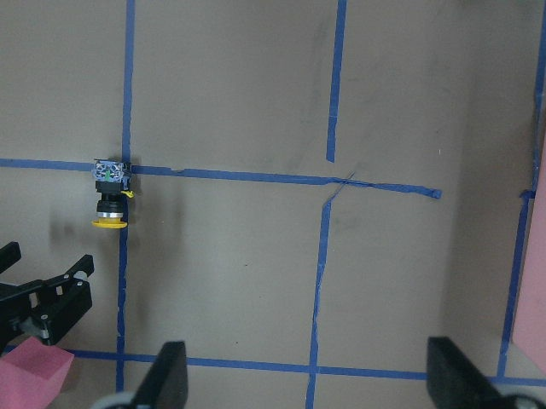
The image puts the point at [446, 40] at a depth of 45.2 cm.
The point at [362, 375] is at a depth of 50.1 cm.
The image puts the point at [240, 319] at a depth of 49.3 cm.
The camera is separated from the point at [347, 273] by 48.6 cm.
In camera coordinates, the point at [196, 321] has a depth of 49.4 cm.
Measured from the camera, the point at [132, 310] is 49.3 cm away.
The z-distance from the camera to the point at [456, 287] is 48.7 cm.
